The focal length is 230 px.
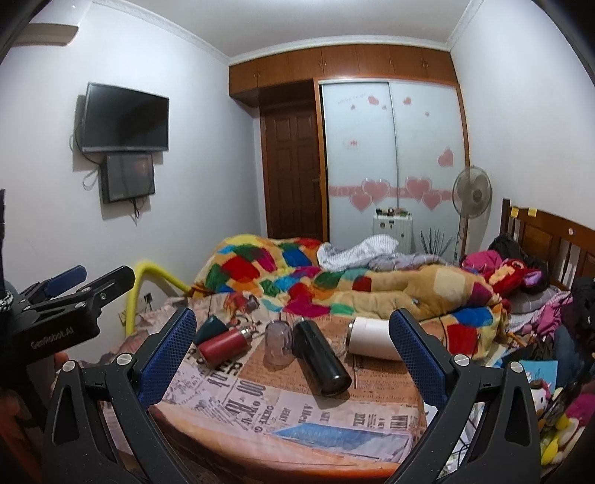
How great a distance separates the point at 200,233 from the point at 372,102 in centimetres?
212.8

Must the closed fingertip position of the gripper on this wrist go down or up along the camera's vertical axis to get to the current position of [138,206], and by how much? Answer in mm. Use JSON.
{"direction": "up", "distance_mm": 311}

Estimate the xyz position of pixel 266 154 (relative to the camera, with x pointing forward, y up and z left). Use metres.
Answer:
(3.009, 1.271, 0.332)

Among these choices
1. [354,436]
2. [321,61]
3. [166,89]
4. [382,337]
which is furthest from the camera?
[321,61]

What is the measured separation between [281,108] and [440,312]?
307.3 cm

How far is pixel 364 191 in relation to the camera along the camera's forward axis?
2.180m

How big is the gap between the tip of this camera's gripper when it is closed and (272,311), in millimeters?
720

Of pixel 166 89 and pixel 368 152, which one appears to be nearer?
pixel 166 89

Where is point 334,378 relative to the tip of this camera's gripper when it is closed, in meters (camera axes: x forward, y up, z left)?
(0.217, -0.192, -0.075)

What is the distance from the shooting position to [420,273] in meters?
0.749

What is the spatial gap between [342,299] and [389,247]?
0.515 metres

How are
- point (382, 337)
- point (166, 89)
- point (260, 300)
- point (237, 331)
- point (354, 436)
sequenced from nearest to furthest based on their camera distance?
point (354, 436), point (382, 337), point (237, 331), point (260, 300), point (166, 89)

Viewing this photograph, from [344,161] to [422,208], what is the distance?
3.022ft

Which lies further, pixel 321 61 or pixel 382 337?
pixel 321 61

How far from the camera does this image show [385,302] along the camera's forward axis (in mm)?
747

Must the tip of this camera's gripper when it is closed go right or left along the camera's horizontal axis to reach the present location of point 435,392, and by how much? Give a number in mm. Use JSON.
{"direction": "right", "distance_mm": 55}

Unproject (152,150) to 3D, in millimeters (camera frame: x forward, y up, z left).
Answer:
(1303, 676, 971)

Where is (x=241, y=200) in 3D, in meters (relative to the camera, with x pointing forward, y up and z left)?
(2.780, 0.565, 0.601)

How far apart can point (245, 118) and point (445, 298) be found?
3.014m

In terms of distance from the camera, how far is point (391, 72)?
65.92 inches

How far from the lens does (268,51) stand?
6.324ft

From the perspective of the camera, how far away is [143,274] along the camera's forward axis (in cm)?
136.6

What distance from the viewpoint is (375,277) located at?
895 millimetres

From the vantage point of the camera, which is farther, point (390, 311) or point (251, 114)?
point (251, 114)

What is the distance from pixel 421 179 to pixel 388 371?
2103 mm

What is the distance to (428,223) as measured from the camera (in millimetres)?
2015

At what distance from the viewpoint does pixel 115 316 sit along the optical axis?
111.6cm
